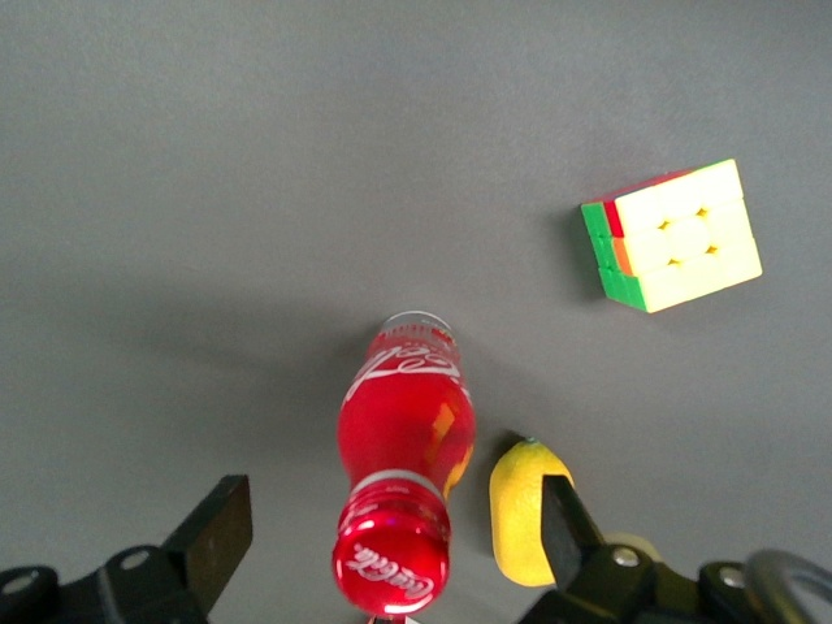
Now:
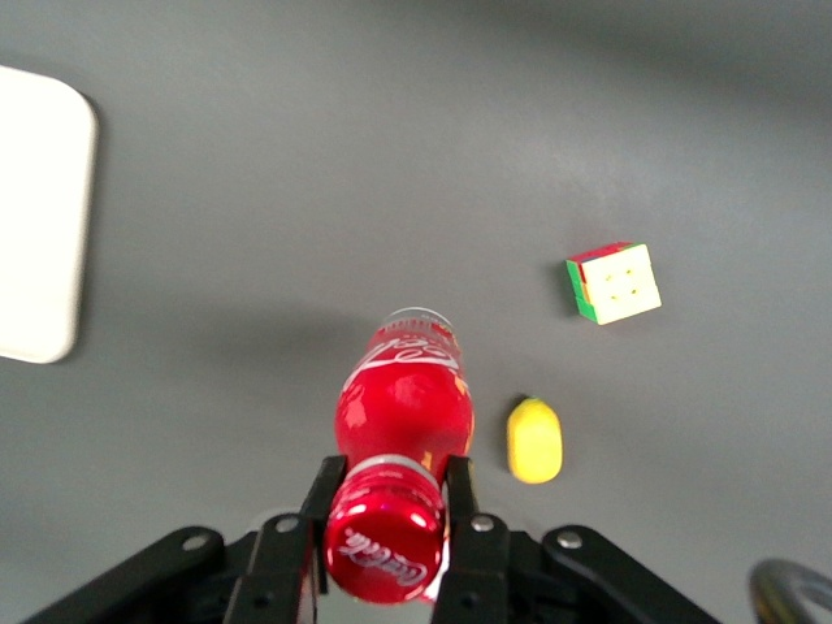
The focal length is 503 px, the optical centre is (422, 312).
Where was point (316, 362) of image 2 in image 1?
[169, 385]
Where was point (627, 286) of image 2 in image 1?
[698, 240]
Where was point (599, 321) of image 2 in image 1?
[647, 307]
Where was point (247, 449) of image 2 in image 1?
[68, 528]
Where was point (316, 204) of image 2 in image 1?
[149, 117]
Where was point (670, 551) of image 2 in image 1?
out of view
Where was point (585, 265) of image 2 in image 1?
[621, 203]
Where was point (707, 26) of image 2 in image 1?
out of view
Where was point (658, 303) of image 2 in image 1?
[756, 270]
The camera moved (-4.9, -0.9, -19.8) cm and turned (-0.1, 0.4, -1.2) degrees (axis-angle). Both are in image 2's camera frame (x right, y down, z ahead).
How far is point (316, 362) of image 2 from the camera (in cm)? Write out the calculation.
Match in image 1: (169, 385)
Lens distortion: small
Without the rotation = (169, 385) rotated by (0.1, -0.4, 1.2) degrees = (163, 379)
Disparity in x = 163 - 316 = -153 px
Pixels from centre = 163 - 422 = -259 px
Depth = (focal length * move right - pixels from centre * move ahead) / disparity = (503 * (-4.9) - (-259) * (-19.8)) / (-153) = (-2464.7 - 5128.2) / (-153) = -7592.9 / (-153) = 49.6 cm
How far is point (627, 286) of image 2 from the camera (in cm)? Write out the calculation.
Match in image 1: (698, 240)
Lens distortion: small
Without the rotation = (698, 240) rotated by (0.1, -0.4, 1.2) degrees = (695, 245)
Disparity in x = 695 - 627 = 68 px
Pixels from centre = 695 - 422 = 273 px
Depth = (focal length * move right - pixels from centre * move ahead) / disparity = (503 * (-4.9) - 273 * (-19.8)) / 68 = (-2464.7 - (-5405.4)) / 68 = 2940.7 / 68 = 43.2 cm
